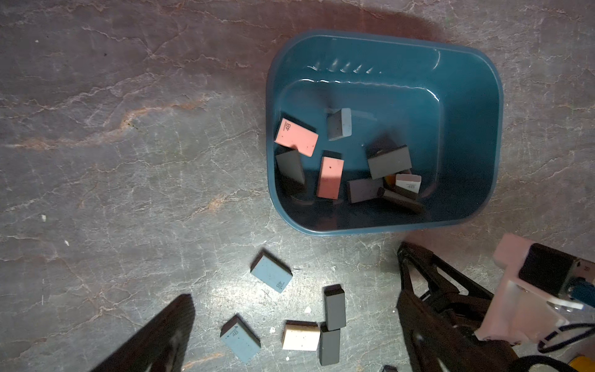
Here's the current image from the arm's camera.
### Is the statement 'the grey-blue eraser at (x=339, y=120) is to the right of the gripper, as the camera sees it' true or false?
True

### Would an arrow drawn from the gripper pointing away from the grey-blue eraser at (x=339, y=120) aim to the left or right?
Left

